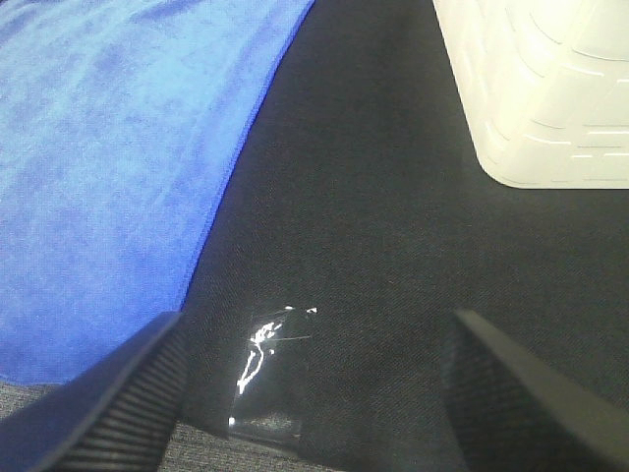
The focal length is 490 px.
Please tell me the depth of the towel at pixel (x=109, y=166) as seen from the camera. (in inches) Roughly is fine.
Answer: 16 inches
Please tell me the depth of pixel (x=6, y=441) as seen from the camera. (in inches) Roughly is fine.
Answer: 3 inches
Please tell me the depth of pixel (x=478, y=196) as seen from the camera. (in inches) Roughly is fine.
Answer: 16 inches
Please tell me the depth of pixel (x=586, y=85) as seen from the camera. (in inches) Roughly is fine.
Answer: 12 inches
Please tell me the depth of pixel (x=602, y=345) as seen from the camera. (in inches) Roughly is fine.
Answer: 14 inches
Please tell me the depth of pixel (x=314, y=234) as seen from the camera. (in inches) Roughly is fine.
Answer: 15 inches
